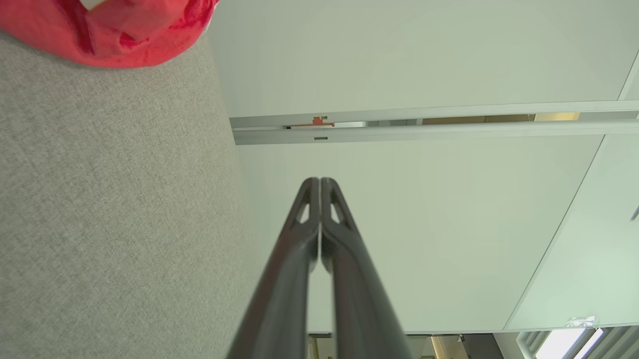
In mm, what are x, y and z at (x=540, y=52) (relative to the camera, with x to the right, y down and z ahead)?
(501, -287, 636)

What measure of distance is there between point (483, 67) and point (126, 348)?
78.9 centimetres

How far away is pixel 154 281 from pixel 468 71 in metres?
0.731

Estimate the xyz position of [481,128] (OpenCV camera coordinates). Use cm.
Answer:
(41.9, -13.3, 74.1)

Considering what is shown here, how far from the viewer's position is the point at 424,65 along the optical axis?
65.8 centimetres

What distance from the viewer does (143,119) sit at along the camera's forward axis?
0.702 ft

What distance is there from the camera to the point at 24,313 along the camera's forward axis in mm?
131

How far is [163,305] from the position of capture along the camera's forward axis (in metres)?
0.235

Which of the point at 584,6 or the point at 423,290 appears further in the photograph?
the point at 423,290

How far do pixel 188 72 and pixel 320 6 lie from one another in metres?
0.427

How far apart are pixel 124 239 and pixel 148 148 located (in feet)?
0.234

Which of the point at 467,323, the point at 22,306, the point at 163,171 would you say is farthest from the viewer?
the point at 467,323

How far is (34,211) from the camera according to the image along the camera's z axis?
0.135 meters

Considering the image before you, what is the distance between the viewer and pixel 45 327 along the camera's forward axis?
0.460ft

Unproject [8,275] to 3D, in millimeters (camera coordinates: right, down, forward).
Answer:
(-145, 45, 123)

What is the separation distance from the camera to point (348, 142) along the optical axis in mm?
766

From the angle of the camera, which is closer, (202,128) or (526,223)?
(202,128)

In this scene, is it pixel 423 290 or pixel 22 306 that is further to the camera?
pixel 423 290

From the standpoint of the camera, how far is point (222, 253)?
35.8cm

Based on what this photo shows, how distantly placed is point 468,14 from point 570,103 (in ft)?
1.169

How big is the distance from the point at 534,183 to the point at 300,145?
68.2cm

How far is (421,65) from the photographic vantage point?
0.659 meters

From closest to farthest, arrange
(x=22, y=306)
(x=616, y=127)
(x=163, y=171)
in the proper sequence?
(x=22, y=306)
(x=163, y=171)
(x=616, y=127)
